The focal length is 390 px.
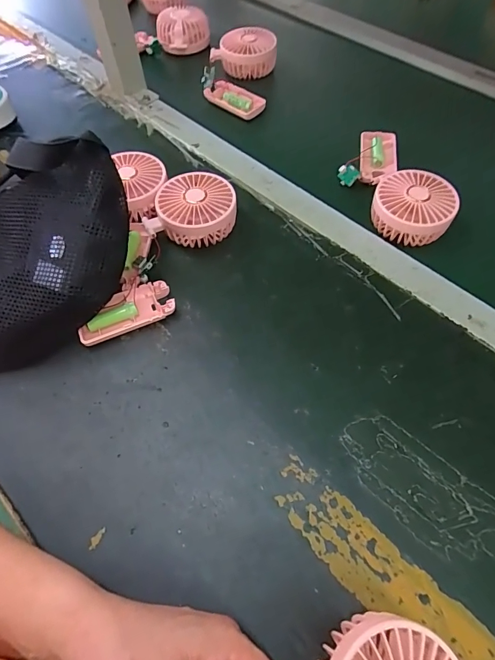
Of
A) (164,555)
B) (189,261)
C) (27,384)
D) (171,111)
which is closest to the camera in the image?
(164,555)

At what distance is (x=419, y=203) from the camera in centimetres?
41.3

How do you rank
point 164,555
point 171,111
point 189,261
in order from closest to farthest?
point 164,555 → point 189,261 → point 171,111

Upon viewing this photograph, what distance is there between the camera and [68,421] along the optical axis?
347 millimetres

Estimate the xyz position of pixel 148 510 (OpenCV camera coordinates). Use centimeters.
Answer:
(-7.8, 14.2, 31.0)

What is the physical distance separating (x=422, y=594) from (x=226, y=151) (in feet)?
1.650

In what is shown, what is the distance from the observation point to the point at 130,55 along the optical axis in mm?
627

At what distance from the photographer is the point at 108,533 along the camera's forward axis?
30.2cm

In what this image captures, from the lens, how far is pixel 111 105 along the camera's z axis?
0.585m

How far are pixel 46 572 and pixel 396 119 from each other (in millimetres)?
654

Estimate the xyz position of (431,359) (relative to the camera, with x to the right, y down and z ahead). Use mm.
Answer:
(172, 28, 369)

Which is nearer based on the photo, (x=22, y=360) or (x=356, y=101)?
(x=22, y=360)

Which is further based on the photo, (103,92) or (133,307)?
(103,92)

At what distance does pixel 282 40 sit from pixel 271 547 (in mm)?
662

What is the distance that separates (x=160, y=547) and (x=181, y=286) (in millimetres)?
238

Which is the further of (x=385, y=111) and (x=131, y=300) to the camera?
(x=385, y=111)

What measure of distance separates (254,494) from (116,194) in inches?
10.78

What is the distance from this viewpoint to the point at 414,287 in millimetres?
402

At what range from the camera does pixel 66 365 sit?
1.222 feet

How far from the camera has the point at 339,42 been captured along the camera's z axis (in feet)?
1.874

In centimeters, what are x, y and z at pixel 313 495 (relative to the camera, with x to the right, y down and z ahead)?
(5.2, 13.2, 31.4)

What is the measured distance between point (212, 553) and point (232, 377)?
0.142 m

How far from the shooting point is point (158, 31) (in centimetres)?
61.1
